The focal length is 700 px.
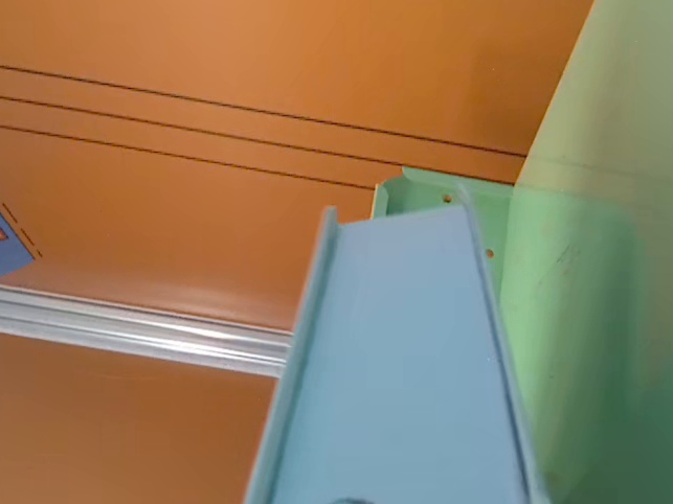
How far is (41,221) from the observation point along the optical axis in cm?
75.9

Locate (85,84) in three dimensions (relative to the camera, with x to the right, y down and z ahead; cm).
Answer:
(-18.3, -11.5, 55.9)

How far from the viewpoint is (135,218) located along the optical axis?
0.72 metres

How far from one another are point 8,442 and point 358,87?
62.4 centimetres

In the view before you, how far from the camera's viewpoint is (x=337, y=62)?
19.12 inches

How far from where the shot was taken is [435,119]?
51.3 centimetres

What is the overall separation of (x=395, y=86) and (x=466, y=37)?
0.07 m

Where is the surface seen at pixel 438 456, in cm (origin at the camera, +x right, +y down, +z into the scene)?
(1.5, 2.9, 10.2)

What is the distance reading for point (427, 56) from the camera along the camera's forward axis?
1.520 feet

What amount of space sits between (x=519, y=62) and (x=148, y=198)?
14.76 inches

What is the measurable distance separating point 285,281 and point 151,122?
0.813ft

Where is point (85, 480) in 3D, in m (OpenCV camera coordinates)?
(-0.286, 0.251, 0.843)

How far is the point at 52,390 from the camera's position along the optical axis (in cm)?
89.4

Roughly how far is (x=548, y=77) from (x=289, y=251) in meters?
0.34

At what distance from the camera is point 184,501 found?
2.726 feet

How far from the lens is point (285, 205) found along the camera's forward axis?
2.127 ft

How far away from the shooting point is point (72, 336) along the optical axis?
914 mm

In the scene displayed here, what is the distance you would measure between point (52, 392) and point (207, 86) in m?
0.51
